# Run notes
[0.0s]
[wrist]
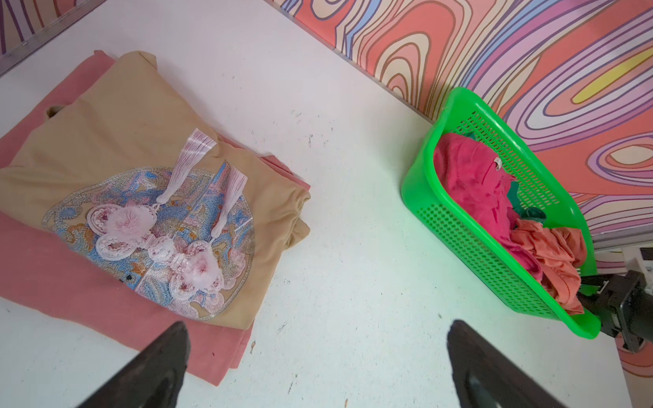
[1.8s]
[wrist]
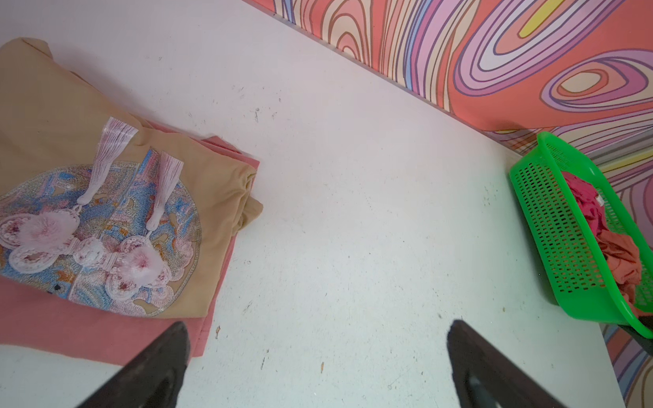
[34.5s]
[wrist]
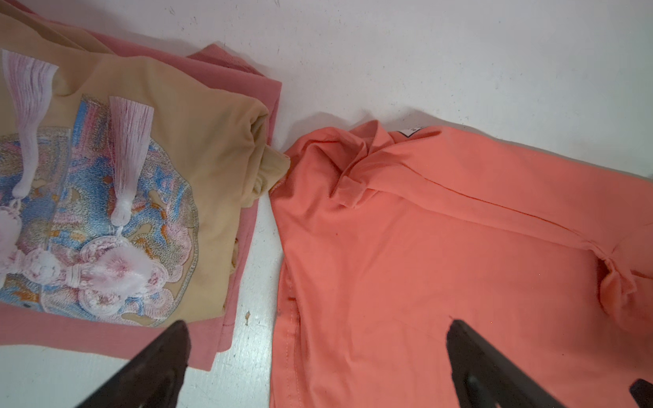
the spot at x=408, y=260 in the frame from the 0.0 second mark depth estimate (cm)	42
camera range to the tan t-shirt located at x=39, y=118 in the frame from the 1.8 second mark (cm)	20
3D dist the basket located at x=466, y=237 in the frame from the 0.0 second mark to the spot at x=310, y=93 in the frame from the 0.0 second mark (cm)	32
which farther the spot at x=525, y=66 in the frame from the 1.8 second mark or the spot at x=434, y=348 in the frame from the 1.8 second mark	spot at x=525, y=66 in the frame from the 1.8 second mark
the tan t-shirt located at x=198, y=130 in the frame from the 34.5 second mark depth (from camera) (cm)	16
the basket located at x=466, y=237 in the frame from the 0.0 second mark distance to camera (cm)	41
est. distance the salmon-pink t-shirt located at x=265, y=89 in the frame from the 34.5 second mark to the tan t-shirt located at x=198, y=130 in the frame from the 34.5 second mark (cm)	6
